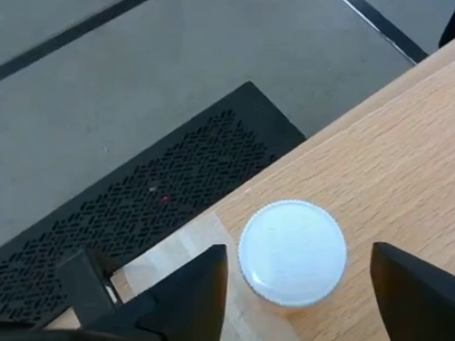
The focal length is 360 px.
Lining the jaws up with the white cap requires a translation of 0.3 centimetres left and 1.4 centimetres up.
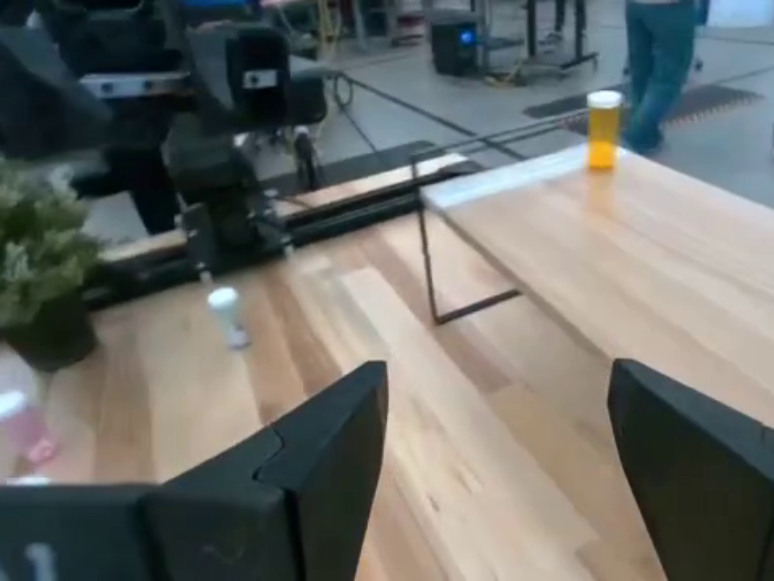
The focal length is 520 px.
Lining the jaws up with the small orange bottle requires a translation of 11.4 centimetres right and 5.5 centimetres up.
